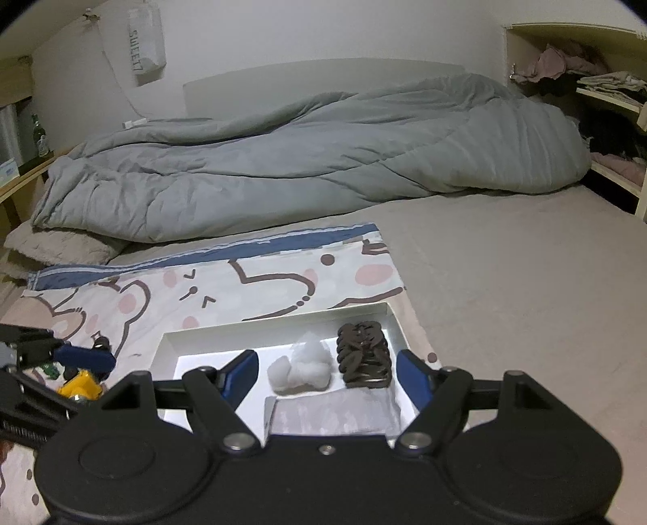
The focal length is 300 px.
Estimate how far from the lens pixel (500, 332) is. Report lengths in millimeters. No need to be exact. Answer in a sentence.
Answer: Pixel (500, 332) sits 392mm from the camera.
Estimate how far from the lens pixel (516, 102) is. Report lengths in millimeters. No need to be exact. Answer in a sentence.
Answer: Pixel (516, 102) sits 799mm from the camera.
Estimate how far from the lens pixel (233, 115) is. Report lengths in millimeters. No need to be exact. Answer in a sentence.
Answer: Pixel (233, 115) sits 1008mm from the camera.
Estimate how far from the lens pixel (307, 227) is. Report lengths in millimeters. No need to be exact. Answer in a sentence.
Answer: Pixel (307, 227) sits 687mm from the camera.
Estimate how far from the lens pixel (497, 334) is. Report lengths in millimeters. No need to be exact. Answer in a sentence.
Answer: Pixel (497, 334) sits 390mm from the camera.
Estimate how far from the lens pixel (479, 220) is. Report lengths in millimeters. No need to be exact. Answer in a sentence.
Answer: Pixel (479, 220) sits 648mm from the camera.
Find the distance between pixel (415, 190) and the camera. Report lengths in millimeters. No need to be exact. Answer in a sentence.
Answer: In this image, the depth of pixel (415, 190) is roughly 743mm.
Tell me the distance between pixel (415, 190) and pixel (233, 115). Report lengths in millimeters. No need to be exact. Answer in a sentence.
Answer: Pixel (415, 190) and pixel (233, 115) sit about 777mm from each other.
